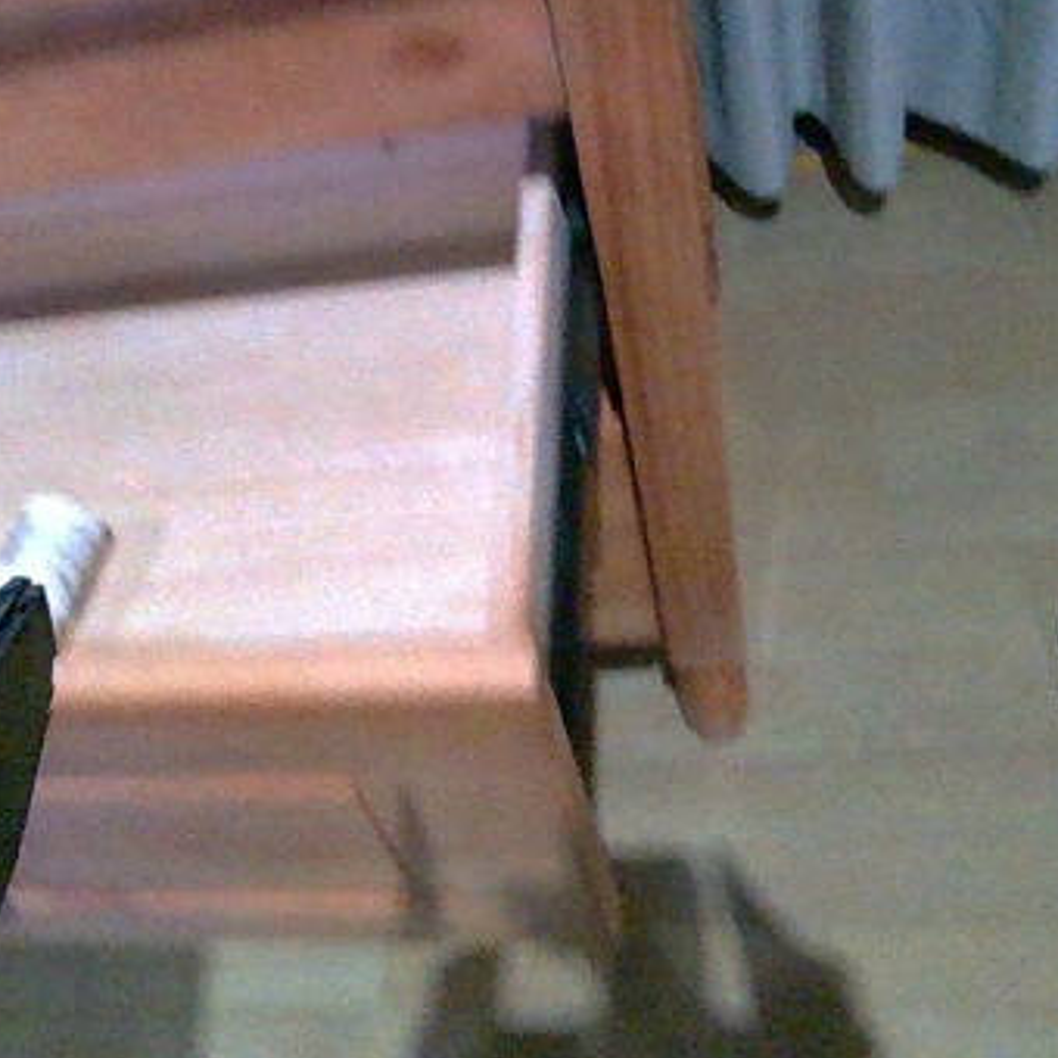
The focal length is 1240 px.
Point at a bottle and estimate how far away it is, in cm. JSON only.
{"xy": [51, 546], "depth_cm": 43.7}
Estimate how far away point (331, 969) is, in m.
0.636
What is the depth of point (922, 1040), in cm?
55.4
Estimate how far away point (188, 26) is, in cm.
39.3
